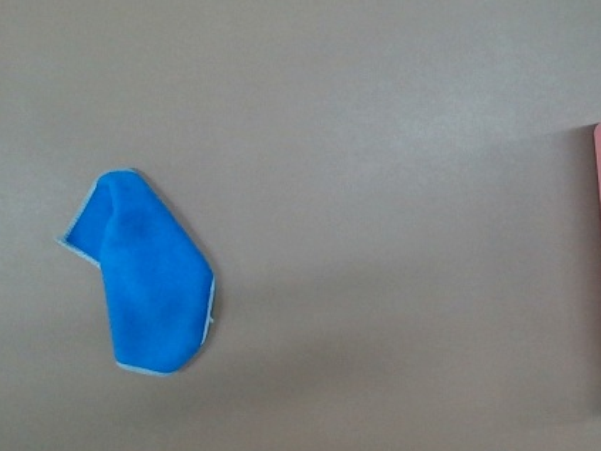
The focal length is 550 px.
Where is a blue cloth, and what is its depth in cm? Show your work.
Position in the image: (158, 279)
Opposite edges: (101, 178), (186, 363)
Size in pixels = √((186 - 101)² + (363 - 178)²) = 204 px
Real size ≈ 23.2 cm
Depth = focal length · real size / size in pixels = 550 · 23.2 / 204 = 62.5 cm
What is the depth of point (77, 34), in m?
0.604
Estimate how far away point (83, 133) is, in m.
0.619
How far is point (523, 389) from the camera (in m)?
0.643
